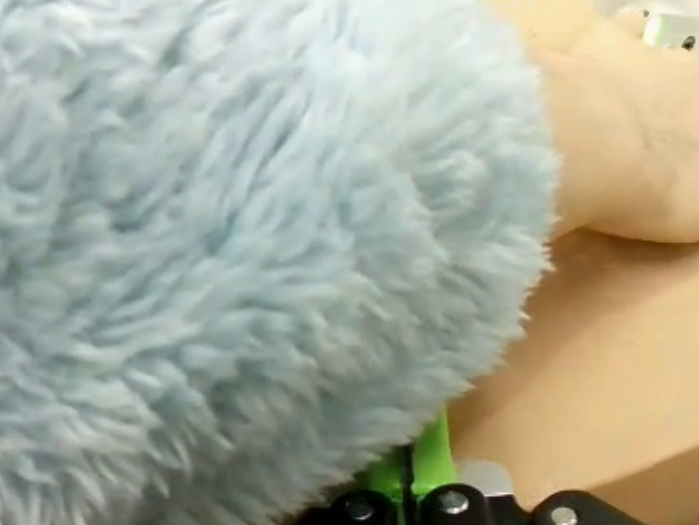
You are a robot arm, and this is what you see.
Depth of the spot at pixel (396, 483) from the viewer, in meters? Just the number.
0.119

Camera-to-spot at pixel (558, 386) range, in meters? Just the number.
0.183

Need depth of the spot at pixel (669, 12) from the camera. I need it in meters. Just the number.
0.652

